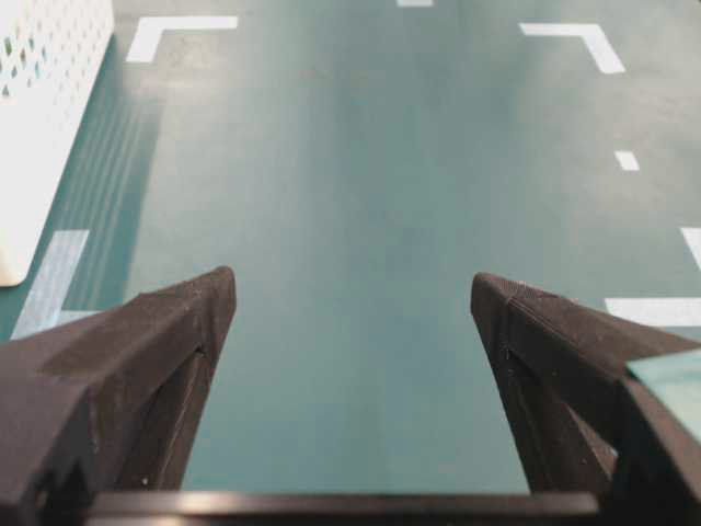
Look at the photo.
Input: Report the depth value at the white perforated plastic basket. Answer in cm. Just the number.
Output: 37.4
